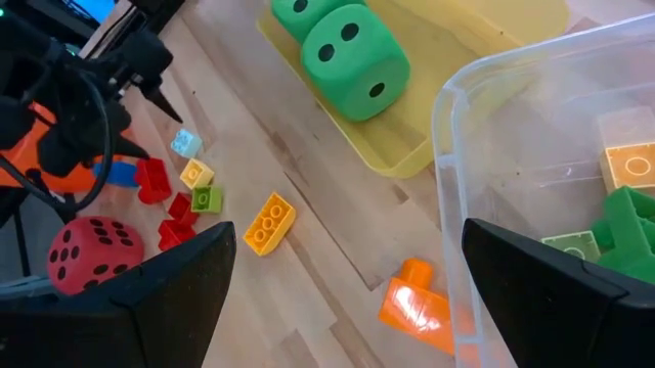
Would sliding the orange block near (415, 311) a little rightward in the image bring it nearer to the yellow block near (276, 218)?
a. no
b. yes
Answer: a. no
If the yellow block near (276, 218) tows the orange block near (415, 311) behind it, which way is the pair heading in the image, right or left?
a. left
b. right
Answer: a. left
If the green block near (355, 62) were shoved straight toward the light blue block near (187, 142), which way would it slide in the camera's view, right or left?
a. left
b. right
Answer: a. left
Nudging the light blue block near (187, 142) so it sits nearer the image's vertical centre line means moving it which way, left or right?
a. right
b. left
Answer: a. right
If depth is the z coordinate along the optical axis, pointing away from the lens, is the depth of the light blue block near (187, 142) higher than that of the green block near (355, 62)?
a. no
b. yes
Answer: b. yes
